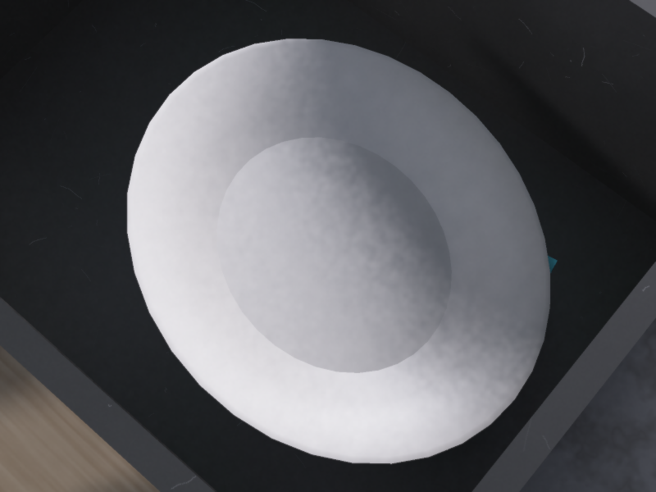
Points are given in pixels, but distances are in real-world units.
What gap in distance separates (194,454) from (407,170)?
0.624 feet

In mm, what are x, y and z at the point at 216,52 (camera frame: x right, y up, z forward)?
(-69, 118, 662)

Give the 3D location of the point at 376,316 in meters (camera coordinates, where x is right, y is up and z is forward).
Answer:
(0.023, -0.034, 0.515)

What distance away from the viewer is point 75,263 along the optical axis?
62.0 cm

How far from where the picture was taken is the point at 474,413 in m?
0.496

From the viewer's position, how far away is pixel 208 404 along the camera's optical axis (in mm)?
590

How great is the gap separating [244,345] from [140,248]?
6.3 centimetres

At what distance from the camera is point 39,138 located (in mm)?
648

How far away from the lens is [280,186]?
52.2 cm

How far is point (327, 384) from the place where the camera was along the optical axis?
0.488 meters

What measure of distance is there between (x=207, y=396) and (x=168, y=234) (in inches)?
5.65

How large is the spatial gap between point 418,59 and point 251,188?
0.615ft

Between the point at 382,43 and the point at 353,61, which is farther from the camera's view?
the point at 382,43

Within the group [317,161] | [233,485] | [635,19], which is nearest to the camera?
[635,19]

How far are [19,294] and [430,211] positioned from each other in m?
0.241

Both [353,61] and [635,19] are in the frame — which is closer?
[635,19]

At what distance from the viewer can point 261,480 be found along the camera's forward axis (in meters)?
0.575

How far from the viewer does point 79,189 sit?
636mm

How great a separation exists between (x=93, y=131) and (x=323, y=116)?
0.173m

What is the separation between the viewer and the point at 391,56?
2.154 feet

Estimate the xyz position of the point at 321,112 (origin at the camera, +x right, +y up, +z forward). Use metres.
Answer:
(-0.004, 0.067, 0.543)

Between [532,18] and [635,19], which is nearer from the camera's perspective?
[635,19]

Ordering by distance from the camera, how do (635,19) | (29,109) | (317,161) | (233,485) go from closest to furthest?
(635,19) < (317,161) < (233,485) < (29,109)
